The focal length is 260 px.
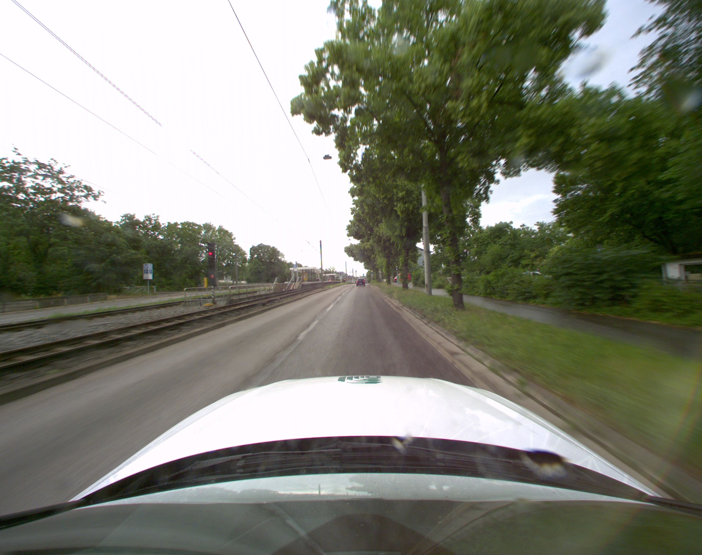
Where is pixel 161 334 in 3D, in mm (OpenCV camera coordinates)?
(-5477, 1621, 7399)

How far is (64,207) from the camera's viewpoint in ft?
92.4

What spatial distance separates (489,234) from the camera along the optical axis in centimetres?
4472

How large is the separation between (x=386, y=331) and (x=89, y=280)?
123ft

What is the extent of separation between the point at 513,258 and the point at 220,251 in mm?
55187

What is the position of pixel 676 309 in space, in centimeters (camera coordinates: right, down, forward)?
(782, 80, 641)

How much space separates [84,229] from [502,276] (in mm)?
46083

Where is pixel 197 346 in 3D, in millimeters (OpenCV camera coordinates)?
(-3859, 1697, 6378)

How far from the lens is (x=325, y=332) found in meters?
7.60

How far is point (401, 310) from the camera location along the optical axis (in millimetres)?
10693

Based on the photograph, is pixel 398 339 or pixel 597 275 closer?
pixel 398 339

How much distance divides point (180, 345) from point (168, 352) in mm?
629

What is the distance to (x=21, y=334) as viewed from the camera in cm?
838

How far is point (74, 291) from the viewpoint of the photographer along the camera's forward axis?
28.4 meters

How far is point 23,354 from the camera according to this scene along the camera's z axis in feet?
18.5

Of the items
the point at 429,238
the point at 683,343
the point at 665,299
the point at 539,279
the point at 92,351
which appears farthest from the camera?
the point at 429,238

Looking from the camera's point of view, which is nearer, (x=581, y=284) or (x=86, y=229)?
(x=581, y=284)

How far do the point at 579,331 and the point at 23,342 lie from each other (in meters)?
13.2

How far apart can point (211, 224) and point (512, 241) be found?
60.4 m

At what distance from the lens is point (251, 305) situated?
1687 cm

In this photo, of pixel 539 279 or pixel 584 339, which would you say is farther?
pixel 539 279

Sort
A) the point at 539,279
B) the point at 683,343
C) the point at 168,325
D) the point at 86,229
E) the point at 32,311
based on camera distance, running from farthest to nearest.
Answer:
the point at 86,229 → the point at 32,311 → the point at 539,279 → the point at 168,325 → the point at 683,343

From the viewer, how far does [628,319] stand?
6.83m
